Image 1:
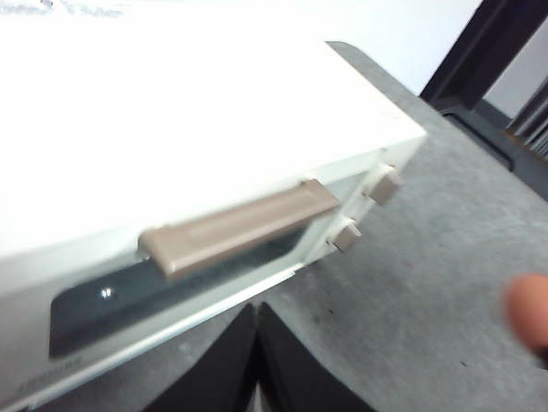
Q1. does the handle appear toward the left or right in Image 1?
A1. left

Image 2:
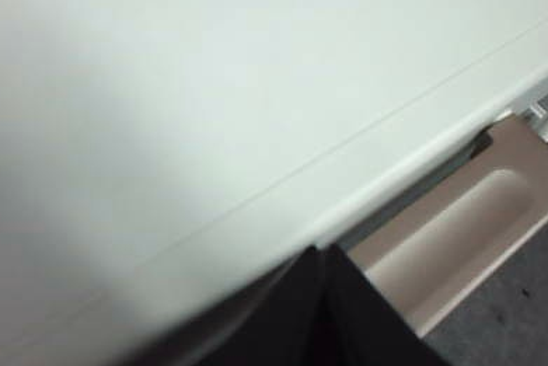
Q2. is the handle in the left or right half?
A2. right

